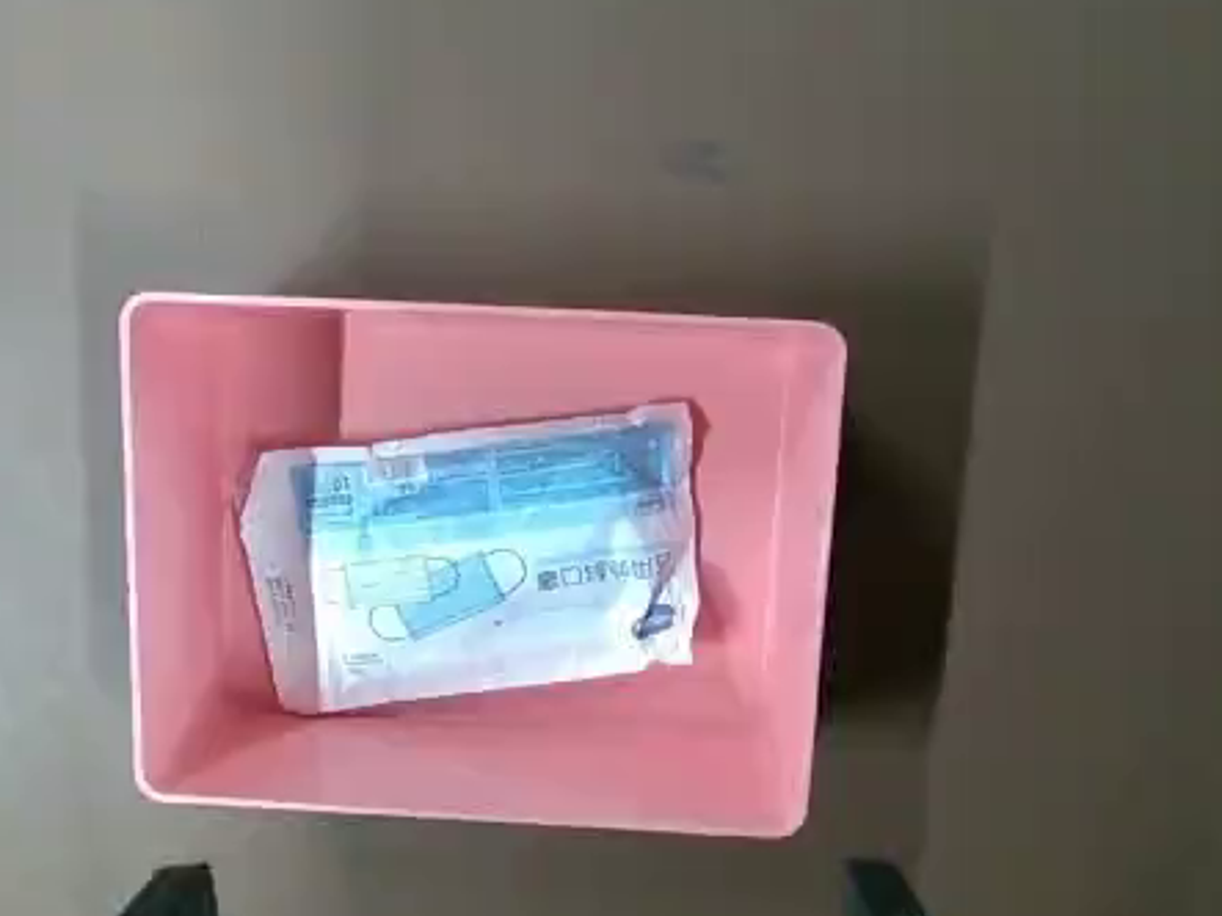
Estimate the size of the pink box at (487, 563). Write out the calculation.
Real size ≈ 32.0 cm
Endpoints: (127, 545), (827, 581)
Size in pixels = √((827 − 127)² + (581 − 545)²) = 701 px
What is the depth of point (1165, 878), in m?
0.59
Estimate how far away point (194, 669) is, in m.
0.55
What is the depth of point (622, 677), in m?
0.59
